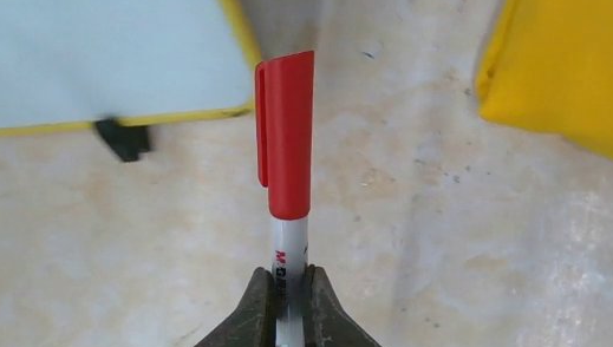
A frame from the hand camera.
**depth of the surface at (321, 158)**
27.7 cm

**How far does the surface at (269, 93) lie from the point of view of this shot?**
11.8 cm

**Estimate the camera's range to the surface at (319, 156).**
27.7 cm

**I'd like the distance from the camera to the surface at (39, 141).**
33.4 cm

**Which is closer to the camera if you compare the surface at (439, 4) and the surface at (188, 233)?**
the surface at (439, 4)

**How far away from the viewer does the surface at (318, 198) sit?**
27.8 cm

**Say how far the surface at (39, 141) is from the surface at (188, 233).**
12.2 cm

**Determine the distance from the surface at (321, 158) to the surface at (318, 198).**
2.2 cm

